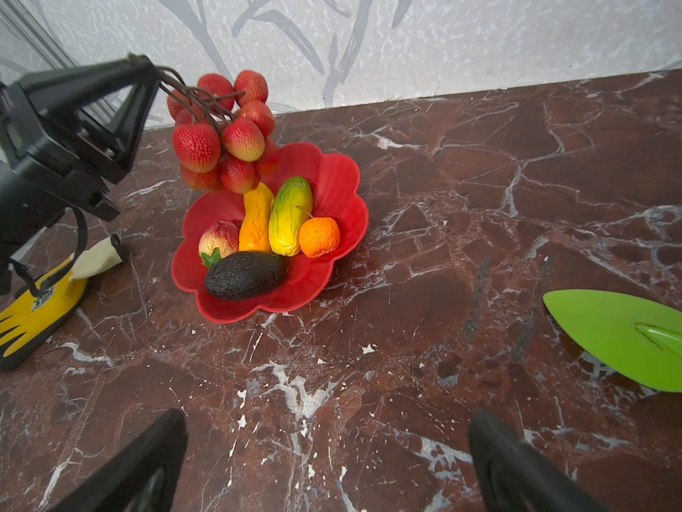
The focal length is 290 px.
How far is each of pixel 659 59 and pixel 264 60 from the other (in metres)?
0.580

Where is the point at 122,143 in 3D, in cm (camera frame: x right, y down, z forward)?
(-17.4, -8.3, 21.9)

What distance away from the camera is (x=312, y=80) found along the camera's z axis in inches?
21.11

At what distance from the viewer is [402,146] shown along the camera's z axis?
1.419 feet

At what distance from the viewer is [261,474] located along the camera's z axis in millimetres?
256

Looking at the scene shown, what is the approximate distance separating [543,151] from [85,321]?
659mm

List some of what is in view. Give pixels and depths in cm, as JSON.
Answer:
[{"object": "fruit bowl", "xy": [337, 177], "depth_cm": 38.2}, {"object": "cob", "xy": [255, 219], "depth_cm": 36.5}, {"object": "yellow glove", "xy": [27, 319], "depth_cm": 39.8}, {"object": "green shovel", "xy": [634, 341], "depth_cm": 22.9}]

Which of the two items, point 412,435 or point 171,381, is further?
point 171,381

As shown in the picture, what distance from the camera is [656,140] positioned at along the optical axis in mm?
341

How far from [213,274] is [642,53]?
604 mm

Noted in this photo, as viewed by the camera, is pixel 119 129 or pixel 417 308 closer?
pixel 119 129

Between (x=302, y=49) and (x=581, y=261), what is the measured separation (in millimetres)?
496

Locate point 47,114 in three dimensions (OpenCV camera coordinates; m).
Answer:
(-0.186, -0.084, 0.172)

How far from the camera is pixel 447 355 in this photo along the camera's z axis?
0.899ft

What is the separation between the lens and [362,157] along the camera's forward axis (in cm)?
44.2

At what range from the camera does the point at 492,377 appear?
25.7 centimetres

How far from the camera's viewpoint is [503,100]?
0.433 m

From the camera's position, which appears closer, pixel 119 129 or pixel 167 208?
pixel 119 129
